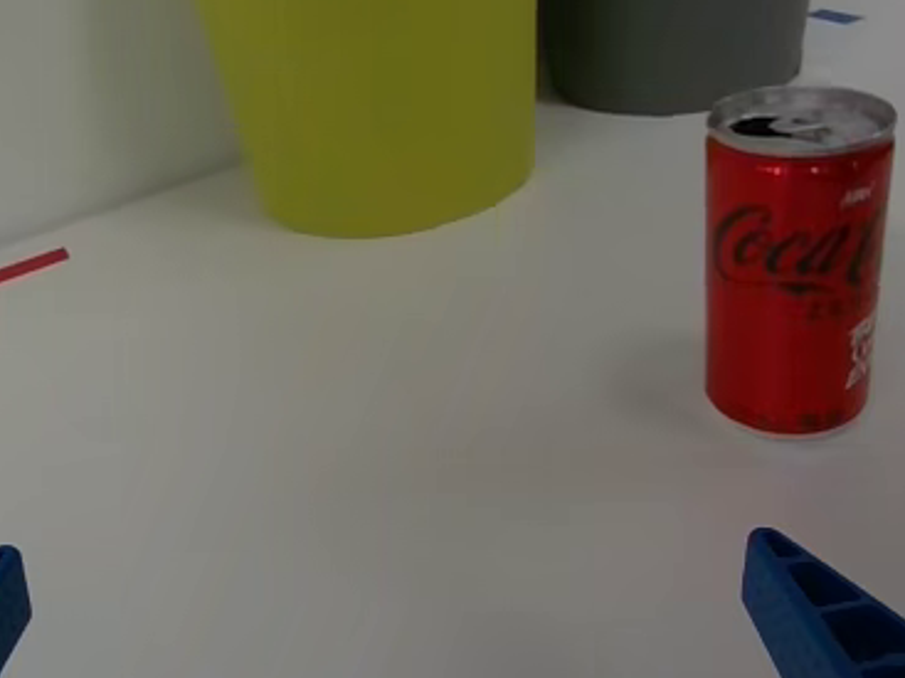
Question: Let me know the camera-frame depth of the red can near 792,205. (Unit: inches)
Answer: Roughly 10.7 in.

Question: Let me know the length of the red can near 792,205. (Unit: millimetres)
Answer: Roughly 109 mm.

